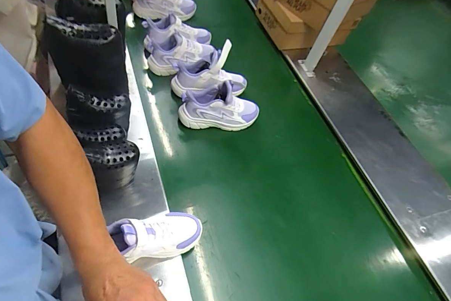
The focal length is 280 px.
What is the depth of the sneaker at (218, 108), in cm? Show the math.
Opposite edges: (178, 108), (259, 112)
Real span parallel to the image plane: about 23.5 cm
Span in the image = sqrt((259 - 178)^2 + (112 - 108)^2) = 81 px
Distance = focal length * real span / span in the image = 280 * 23.5 / 81 = 81.2 cm
